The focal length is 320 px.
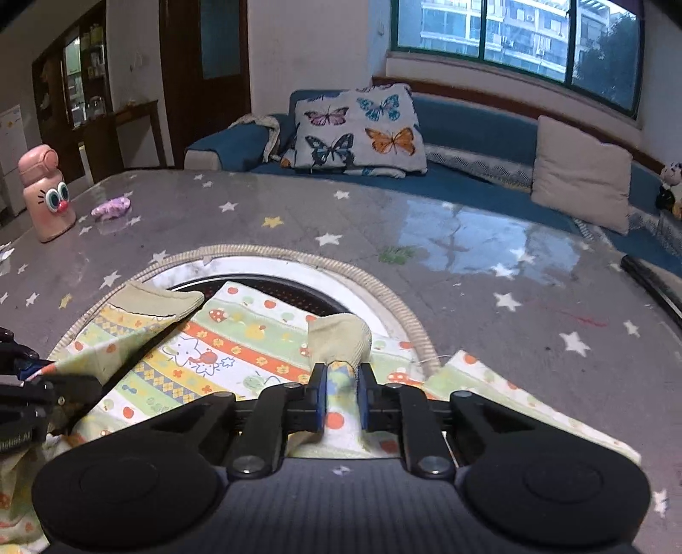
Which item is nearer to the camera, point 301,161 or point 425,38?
point 301,161

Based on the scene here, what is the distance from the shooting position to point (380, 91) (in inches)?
52.00

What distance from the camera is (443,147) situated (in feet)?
4.76

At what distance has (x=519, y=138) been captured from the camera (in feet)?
4.18

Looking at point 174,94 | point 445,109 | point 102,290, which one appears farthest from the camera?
point 174,94

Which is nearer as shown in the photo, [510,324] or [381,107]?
[510,324]

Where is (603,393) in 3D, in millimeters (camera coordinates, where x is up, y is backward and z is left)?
(-74, -168, -197)

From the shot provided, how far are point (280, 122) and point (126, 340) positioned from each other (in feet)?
5.36

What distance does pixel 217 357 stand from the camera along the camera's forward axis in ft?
0.66

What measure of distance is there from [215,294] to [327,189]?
236 millimetres

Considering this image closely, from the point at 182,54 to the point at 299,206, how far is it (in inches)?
100.22

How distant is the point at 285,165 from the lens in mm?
1391

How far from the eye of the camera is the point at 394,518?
0.04 meters

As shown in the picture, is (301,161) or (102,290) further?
(301,161)

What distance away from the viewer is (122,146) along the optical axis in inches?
89.62

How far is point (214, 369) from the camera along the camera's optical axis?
19.3cm

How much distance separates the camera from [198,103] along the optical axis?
2034 millimetres

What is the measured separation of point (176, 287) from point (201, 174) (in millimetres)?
314

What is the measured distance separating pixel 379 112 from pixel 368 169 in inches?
12.25

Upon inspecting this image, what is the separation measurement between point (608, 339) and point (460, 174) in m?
1.44

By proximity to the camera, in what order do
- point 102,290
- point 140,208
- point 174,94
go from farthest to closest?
point 174,94, point 140,208, point 102,290

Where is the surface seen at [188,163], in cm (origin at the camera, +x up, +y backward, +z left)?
(58.6, -120.2, 68.2)

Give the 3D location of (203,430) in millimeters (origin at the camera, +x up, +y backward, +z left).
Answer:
(-33, -66, 33)
